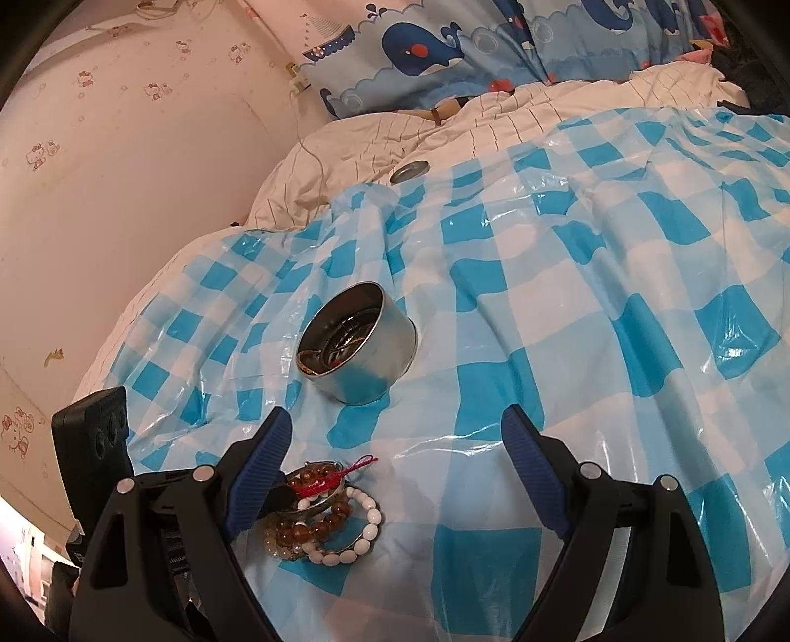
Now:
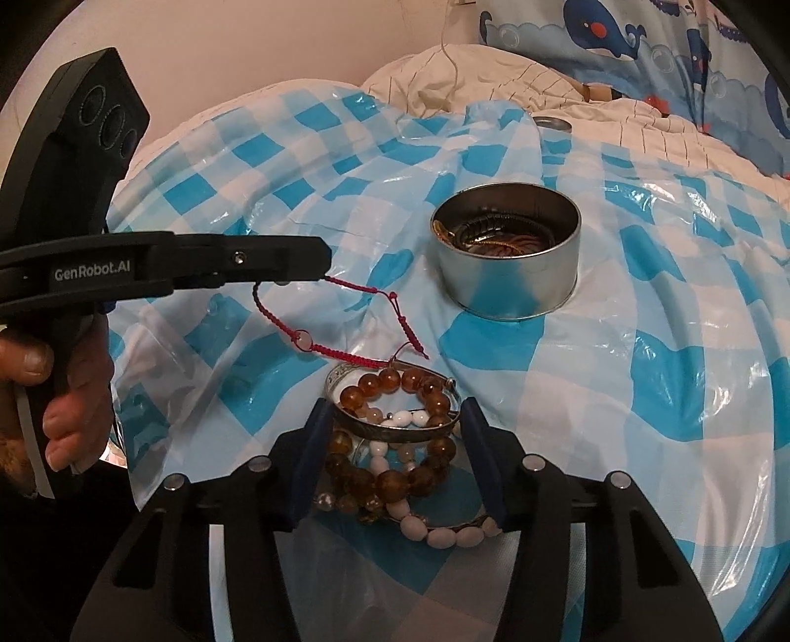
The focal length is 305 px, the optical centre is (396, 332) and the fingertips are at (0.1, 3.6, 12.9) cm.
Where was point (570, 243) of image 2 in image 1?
[381, 324]
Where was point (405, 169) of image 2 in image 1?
[287, 302]
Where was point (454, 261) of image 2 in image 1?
[318, 381]
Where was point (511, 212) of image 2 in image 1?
[357, 310]
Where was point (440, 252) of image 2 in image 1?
[307, 378]
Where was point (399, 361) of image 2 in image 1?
[309, 463]
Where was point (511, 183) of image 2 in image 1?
[344, 291]
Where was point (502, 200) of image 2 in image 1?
[346, 306]
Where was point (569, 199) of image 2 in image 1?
[379, 285]
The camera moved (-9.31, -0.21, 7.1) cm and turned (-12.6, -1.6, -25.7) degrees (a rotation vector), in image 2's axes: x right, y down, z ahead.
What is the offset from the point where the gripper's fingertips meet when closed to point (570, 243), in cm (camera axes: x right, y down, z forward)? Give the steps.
Same point in image 1: (381, 324)
Lens distortion: too large to triangulate
Estimated depth ≈ 14.1 cm
Right of the camera ≈ 9.4 cm
Down from the camera ≈ -4.8 cm
From the fingertips = (right, down, depth) − fingertips = (9.4, -4.8, 14.1) − (0.1, 3.6, 12.9) = (9.3, -8.4, 1.2) cm
Between the fingers? no
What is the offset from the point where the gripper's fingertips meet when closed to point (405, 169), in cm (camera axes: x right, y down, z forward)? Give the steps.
Same point in image 1: (287, 302)
Lens distortion: too large to triangulate
Estimated depth ≈ 27.2 cm
Right of the camera ≈ 0.9 cm
Down from the camera ≈ -16.1 cm
From the fingertips = (right, down, depth) − fingertips = (0.9, -16.1, 27.2) − (0.1, 3.6, 12.9) = (0.8, -19.7, 14.3) cm
Between the fingers? no
